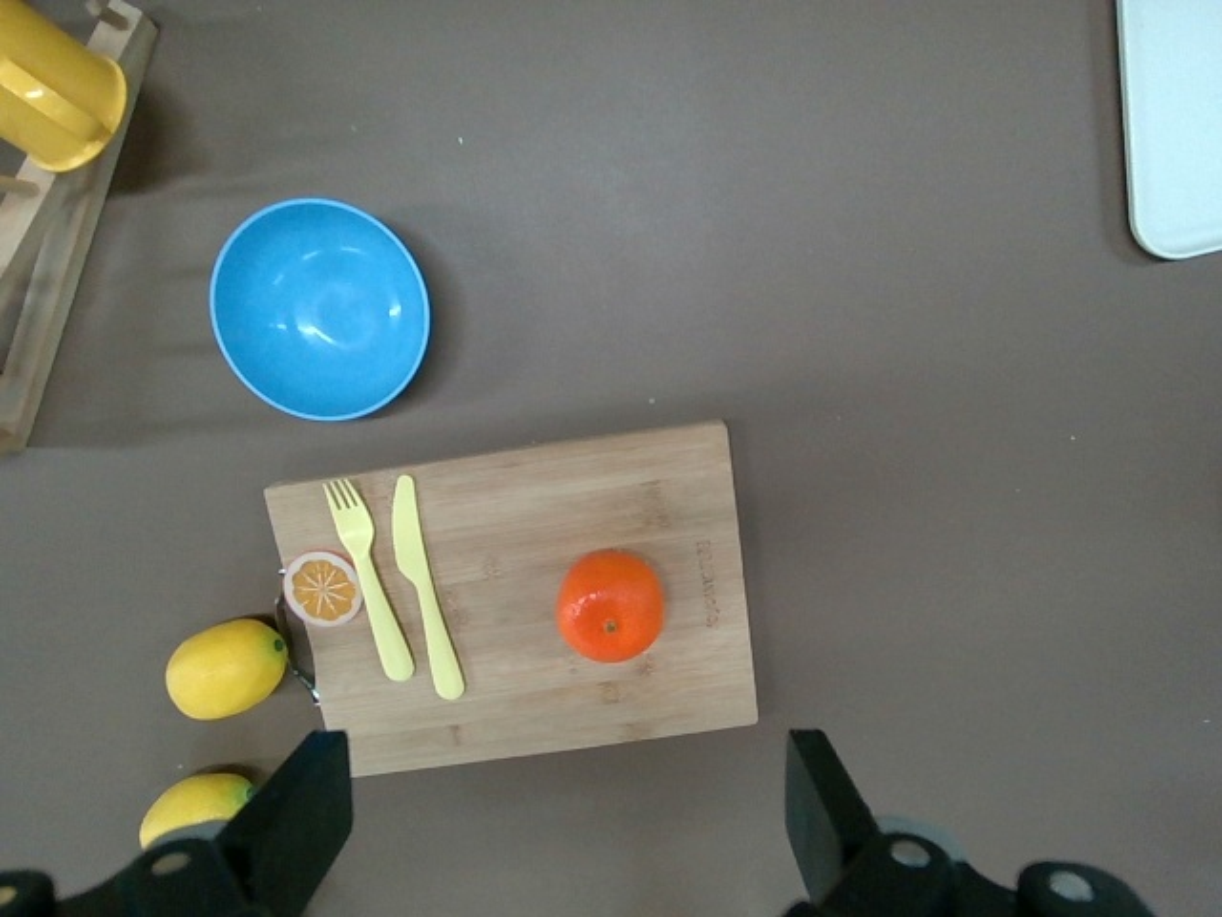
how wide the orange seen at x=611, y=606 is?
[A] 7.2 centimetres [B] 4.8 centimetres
[A]
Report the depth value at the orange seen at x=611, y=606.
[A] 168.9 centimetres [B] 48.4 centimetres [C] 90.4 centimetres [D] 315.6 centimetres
[B]
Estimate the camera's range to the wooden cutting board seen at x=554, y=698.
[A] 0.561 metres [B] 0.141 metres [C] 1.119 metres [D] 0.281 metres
[A]
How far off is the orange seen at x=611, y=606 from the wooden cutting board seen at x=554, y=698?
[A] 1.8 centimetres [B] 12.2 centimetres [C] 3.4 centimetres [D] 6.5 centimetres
[B]
